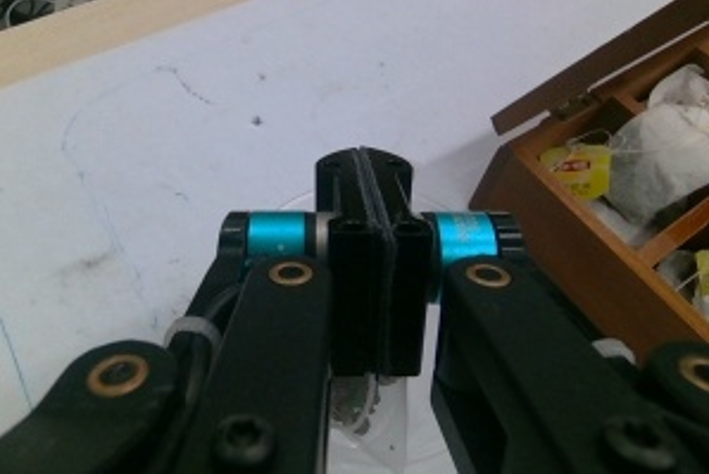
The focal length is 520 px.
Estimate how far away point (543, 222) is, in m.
0.211
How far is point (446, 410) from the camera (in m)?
0.081
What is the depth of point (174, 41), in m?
0.314
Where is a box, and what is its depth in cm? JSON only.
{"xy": [572, 241], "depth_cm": 20.1}
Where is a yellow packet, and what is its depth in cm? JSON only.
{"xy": [579, 163], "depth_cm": 21.8}
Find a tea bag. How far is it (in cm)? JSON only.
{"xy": [676, 151], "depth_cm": 20.9}
